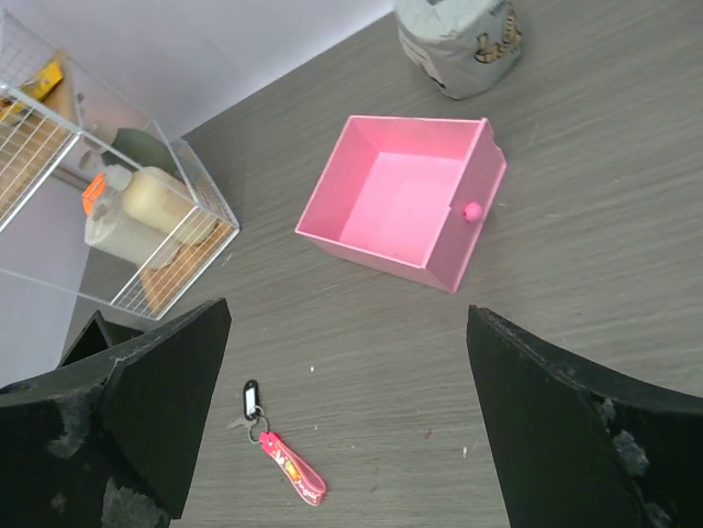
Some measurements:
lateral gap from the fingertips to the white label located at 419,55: Right by 0.071 m.
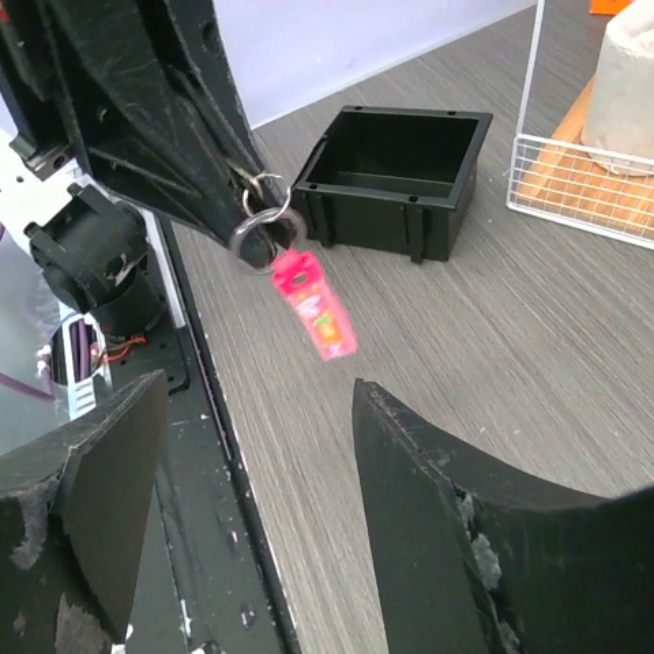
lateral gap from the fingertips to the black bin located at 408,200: Right by 0.114 m.
